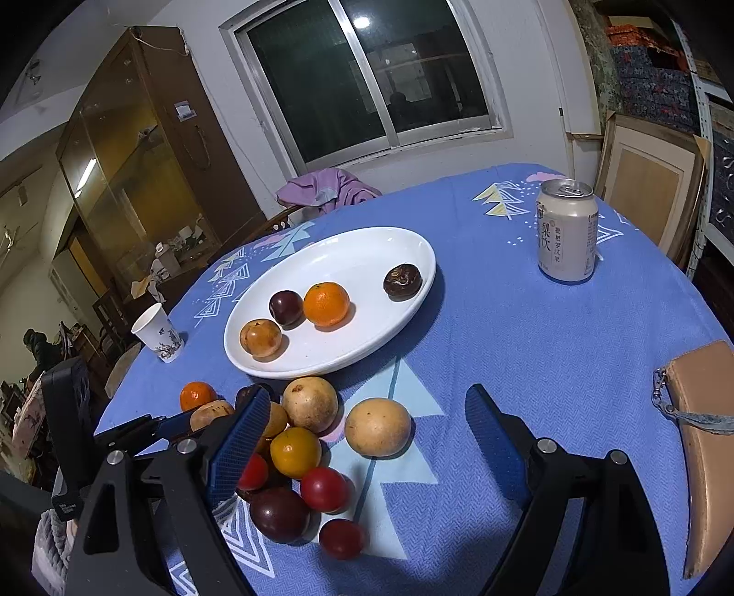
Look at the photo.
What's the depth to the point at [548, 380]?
about 171 mm
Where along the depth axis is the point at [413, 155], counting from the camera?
about 1198 mm
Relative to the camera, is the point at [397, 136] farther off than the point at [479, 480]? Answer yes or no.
yes
